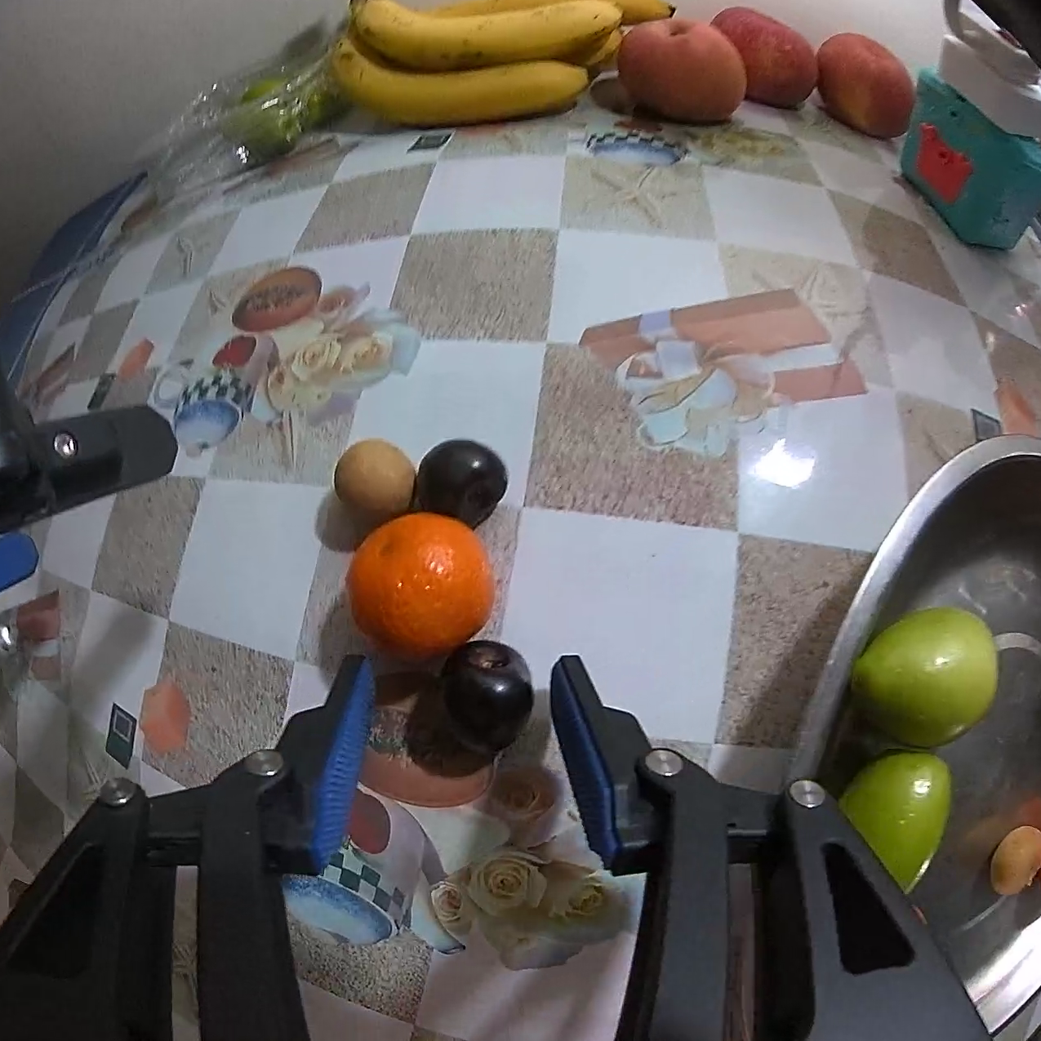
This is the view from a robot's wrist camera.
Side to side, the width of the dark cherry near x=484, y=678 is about 2.2 cm.
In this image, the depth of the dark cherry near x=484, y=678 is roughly 11.8 cm.
